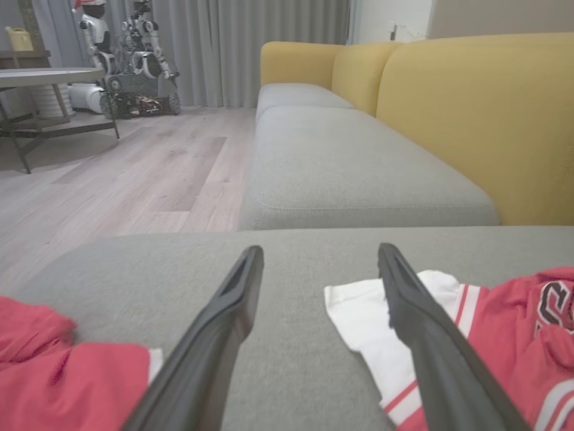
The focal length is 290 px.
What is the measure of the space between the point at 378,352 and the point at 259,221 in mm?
394

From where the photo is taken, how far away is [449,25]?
133.6cm

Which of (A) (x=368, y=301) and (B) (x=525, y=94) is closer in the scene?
(A) (x=368, y=301)

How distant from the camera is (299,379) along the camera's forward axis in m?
0.209

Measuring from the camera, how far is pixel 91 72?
1754 mm

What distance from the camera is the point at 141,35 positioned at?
2.869 metres

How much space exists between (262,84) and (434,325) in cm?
296.7

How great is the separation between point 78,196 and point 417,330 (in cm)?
161.5

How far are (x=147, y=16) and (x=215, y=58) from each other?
712 mm

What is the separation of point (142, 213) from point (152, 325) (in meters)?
1.081

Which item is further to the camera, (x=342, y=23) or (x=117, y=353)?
(x=342, y=23)

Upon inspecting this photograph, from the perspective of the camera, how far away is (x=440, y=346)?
61mm

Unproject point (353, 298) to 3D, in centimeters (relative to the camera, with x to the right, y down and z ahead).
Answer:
(6.4, 7.9, 27.0)

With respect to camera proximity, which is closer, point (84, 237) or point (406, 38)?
point (84, 237)

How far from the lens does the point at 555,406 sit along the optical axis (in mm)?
152

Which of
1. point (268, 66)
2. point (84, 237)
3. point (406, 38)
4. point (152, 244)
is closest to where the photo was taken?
point (152, 244)

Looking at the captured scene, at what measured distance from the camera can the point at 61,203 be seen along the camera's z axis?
131.8cm

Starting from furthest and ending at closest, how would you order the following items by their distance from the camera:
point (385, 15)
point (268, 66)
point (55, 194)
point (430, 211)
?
point (268, 66), point (385, 15), point (55, 194), point (430, 211)

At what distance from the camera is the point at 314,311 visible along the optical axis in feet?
0.877

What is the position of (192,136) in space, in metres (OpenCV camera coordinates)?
(-0.708, -0.598, 2.320)

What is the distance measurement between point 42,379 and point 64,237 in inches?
42.48

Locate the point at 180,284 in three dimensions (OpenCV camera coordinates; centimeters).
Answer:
(-10.9, 7.2, 31.3)

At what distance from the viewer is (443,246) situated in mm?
364
